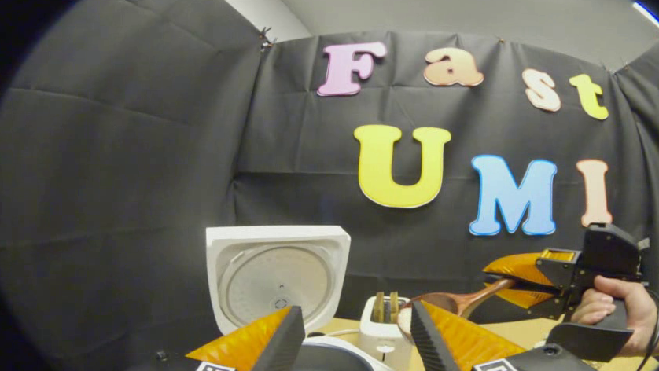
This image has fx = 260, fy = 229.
<question>Please estimate how far the surface at (552, 161) lies from the surface at (250, 93). [inches]</question>
<answer>54.3 inches</answer>
<question>Compare the depth of the surface at (552, 161) and the surface at (250, 93). Which is farther?</question>
<answer>the surface at (250, 93)</answer>
<question>what depth is the surface at (228, 363) at
[inches]</question>
<answer>2.9 inches</answer>
<question>What's the as-the-crow-flies distance from the surface at (261, 48) to the surface at (276, 115)? [inches]</question>
<answer>20.8 inches</answer>
<question>Out of the surface at (235, 284) and the surface at (491, 353), which is closer in?</question>
<answer>the surface at (491, 353)</answer>
<question>How far is the surface at (276, 115) from where the picture was taken? [inches]</question>
<answer>41.8 inches</answer>
<question>From the surface at (235, 284), how far is the surface at (228, 363)? [inches]</question>
<answer>12.3 inches</answer>
